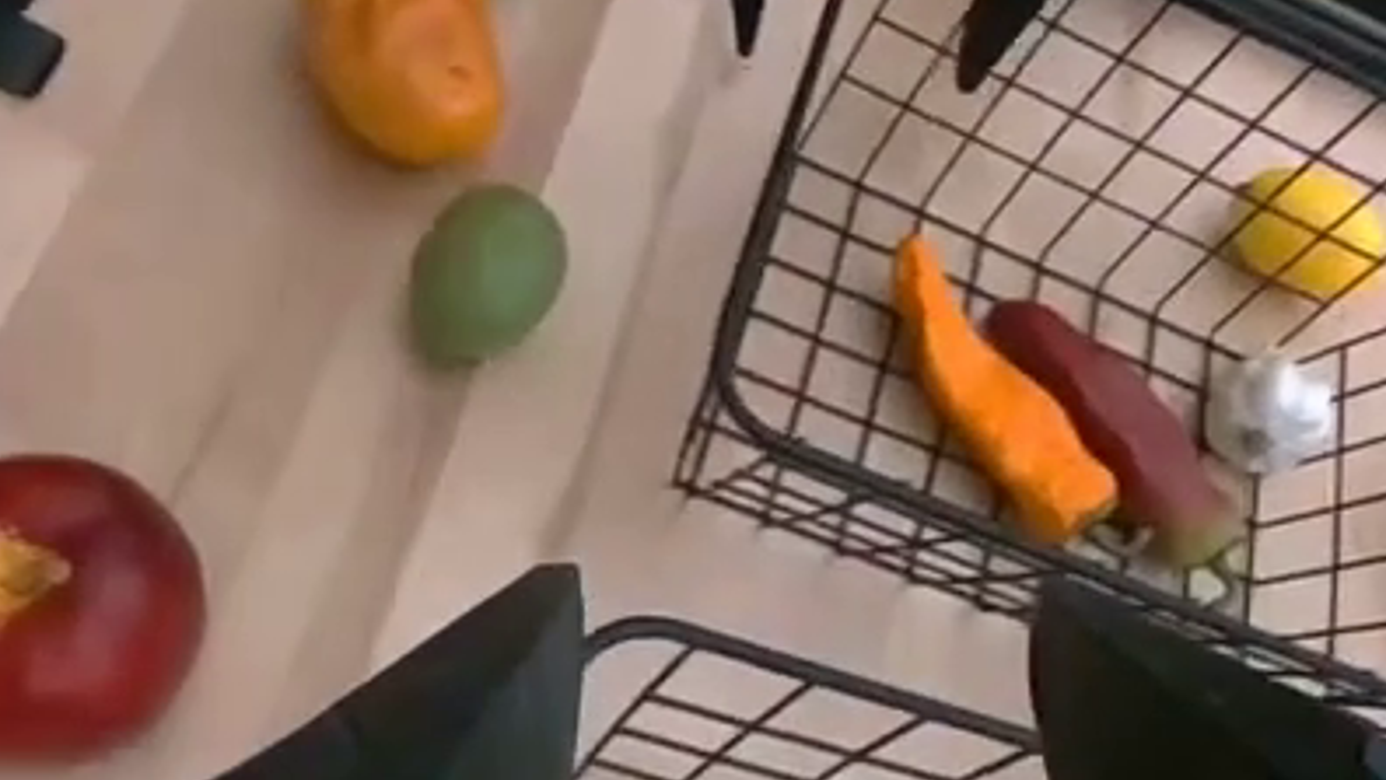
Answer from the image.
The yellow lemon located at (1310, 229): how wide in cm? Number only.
6.8
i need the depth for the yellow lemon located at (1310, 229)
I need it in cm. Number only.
47.5
